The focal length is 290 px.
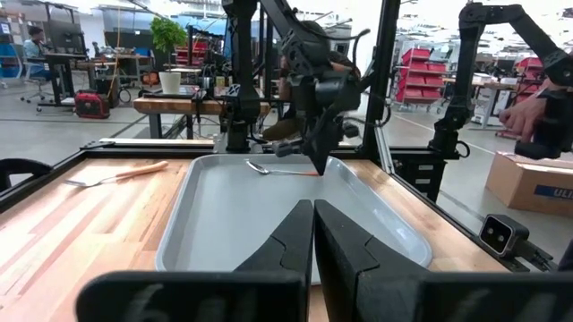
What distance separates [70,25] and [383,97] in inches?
218.19

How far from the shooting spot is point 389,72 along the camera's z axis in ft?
2.435

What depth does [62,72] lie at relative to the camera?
182.95 inches

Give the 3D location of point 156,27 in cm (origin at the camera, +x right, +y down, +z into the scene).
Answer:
(-81.7, -83.9, 177.2)

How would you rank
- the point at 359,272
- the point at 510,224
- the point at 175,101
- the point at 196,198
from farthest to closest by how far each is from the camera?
the point at 175,101
the point at 196,198
the point at 510,224
the point at 359,272

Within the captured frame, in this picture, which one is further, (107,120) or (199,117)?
(107,120)

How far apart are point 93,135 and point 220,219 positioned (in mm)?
4044

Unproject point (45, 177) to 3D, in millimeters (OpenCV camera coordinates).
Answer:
(-471, 28, 554)

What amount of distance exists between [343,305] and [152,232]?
0.426 metres

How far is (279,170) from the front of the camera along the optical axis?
2.268 feet

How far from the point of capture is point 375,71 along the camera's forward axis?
29.25 inches

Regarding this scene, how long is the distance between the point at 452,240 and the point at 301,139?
323mm

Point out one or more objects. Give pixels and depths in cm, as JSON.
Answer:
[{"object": "tray floor", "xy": [242, 215], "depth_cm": 49.0}, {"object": "spoon", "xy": [259, 168], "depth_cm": 68.2}]

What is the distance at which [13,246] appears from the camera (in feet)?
1.245

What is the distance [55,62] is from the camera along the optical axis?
443.9 centimetres

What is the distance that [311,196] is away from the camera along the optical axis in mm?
570

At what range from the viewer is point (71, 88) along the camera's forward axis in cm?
477.3

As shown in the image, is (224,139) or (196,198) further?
(224,139)
